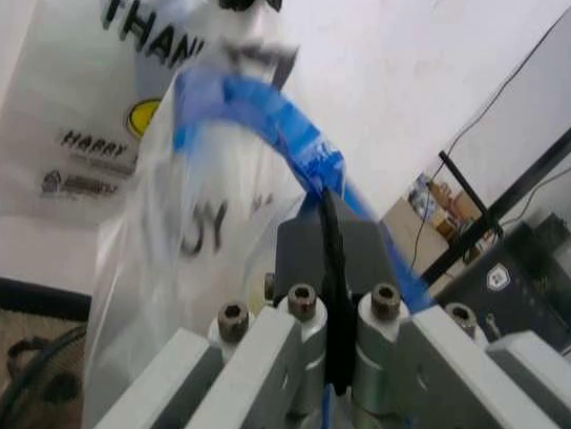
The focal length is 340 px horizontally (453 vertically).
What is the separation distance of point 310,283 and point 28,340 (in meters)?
0.629

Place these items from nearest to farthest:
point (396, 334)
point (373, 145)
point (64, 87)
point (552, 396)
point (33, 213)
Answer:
point (552, 396)
point (396, 334)
point (64, 87)
point (33, 213)
point (373, 145)

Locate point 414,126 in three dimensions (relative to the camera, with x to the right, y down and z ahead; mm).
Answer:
(246, -125, 640)

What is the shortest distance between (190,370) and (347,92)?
518 mm

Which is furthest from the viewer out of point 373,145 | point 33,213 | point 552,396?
point 373,145

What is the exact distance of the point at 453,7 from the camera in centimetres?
51.9

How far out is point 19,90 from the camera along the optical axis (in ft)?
1.156

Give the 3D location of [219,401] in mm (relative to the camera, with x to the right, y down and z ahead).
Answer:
(-12, 26, 63)

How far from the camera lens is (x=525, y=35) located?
0.599m

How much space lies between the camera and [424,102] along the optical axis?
614mm

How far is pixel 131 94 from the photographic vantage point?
40.5 cm

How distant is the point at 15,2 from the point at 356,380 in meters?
0.431

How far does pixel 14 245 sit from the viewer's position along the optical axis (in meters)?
0.499

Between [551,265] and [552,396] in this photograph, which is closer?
[552,396]

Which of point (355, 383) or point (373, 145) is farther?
point (373, 145)

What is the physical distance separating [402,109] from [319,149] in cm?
51.9

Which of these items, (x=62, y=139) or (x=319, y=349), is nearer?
(x=319, y=349)

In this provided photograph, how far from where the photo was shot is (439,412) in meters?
0.069

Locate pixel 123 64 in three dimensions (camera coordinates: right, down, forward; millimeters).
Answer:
(-178, -124, 378)

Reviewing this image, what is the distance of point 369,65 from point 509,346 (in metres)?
0.508

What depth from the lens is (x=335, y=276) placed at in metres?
0.104

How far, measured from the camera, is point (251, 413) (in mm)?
62

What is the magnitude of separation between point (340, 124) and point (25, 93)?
42.7cm
